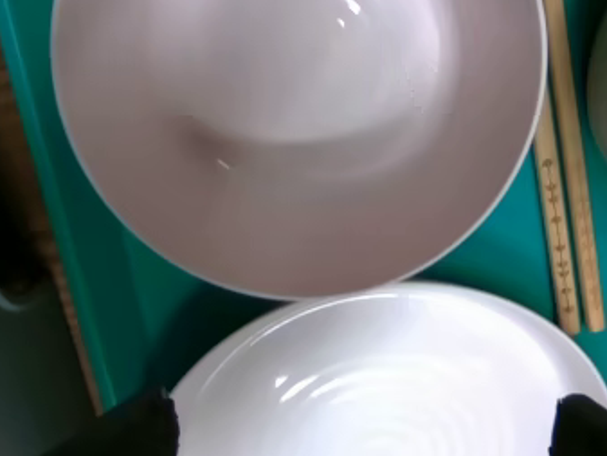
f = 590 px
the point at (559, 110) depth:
7.3 inches
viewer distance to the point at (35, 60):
6.9 inches
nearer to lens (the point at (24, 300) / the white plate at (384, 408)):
the point at (24, 300)
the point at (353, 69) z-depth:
7.2 inches
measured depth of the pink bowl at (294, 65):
7.2 inches
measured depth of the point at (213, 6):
6.9 inches
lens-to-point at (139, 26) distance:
6.3 inches
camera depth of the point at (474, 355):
8.9 inches
